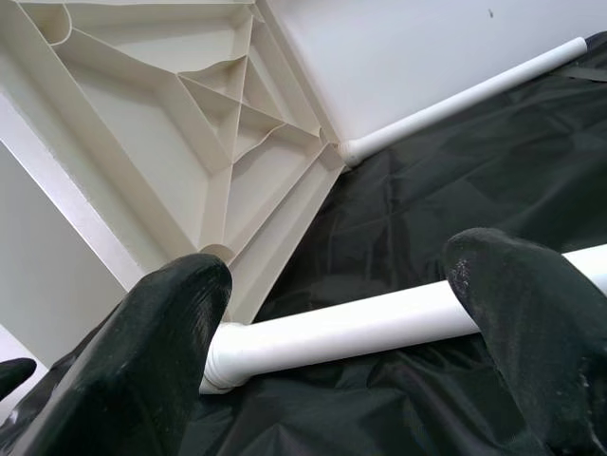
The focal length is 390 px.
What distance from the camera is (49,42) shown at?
0.30 meters

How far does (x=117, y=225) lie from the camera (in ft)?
1.04

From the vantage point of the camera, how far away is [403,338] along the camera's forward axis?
10.03 inches

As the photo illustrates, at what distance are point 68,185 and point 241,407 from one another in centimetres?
21.5

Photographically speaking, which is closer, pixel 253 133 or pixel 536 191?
pixel 536 191

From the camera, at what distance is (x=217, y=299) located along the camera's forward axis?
0.09m

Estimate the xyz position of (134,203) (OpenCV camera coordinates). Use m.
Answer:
(-0.149, -0.017, 0.336)

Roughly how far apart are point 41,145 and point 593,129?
1.742ft

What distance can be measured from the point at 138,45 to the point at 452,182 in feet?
1.27

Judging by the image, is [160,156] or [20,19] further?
[160,156]

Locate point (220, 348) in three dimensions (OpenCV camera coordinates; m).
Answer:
(-0.068, 0.103, 0.315)

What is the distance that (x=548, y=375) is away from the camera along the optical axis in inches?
2.57

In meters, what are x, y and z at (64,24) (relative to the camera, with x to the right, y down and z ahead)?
(-0.185, -0.154, 0.296)

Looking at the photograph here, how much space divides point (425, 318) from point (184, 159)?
11.45 inches

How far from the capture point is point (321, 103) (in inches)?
29.35

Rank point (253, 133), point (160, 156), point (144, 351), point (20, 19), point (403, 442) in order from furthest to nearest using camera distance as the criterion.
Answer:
point (253, 133) > point (160, 156) > point (20, 19) > point (403, 442) > point (144, 351)

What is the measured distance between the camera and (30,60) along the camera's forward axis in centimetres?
28.5

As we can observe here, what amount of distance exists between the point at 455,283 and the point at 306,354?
0.664ft

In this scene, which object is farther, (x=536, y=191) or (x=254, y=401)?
(x=536, y=191)

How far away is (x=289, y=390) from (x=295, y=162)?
43.3 centimetres

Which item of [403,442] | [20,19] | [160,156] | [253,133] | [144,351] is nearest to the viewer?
[144,351]

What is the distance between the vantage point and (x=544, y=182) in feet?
1.26

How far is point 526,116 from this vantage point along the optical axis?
52.6 centimetres
